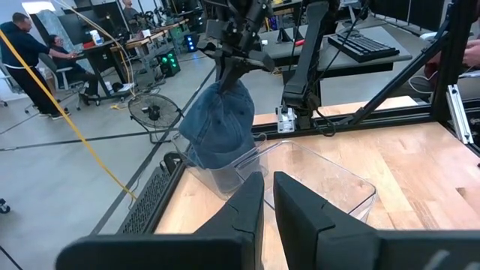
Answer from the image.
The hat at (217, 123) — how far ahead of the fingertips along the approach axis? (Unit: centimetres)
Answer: 40.4
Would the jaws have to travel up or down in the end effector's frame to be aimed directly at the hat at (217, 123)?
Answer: down
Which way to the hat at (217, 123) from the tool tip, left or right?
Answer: left
